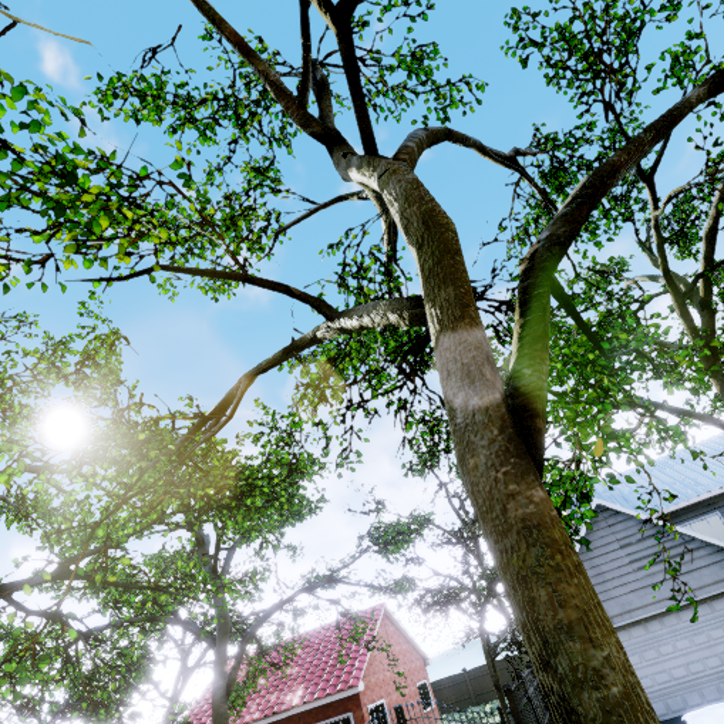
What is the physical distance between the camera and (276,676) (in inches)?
881

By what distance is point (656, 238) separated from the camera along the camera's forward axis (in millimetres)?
11056

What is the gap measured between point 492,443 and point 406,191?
8.28 feet

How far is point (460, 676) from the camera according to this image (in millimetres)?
32071

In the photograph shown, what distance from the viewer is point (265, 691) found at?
21.3 m

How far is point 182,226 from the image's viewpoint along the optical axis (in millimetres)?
8142

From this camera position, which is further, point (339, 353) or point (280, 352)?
point (339, 353)

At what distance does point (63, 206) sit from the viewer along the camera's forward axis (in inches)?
148

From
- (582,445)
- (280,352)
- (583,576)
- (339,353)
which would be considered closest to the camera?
(583,576)

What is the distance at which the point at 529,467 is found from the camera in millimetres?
2604

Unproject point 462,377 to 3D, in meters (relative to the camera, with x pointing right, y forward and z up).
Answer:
(0.67, 2.98, -0.11)

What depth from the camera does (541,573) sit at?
227cm

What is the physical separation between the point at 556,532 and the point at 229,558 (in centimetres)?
1690

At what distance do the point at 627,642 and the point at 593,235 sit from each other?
12.3 meters

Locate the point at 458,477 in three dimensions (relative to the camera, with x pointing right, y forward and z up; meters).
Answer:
(5.22, 23.87, -6.19)

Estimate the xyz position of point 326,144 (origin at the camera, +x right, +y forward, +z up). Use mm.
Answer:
(-465, 6362, 2950)

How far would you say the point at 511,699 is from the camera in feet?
40.2

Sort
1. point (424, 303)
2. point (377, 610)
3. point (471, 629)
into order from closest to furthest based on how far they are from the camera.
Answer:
point (424, 303) → point (471, 629) → point (377, 610)

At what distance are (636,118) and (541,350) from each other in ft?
36.7

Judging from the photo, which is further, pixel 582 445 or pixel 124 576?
pixel 124 576

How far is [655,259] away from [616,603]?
35.2 ft

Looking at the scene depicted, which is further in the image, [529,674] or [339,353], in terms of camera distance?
[529,674]

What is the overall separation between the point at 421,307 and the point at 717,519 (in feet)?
78.6
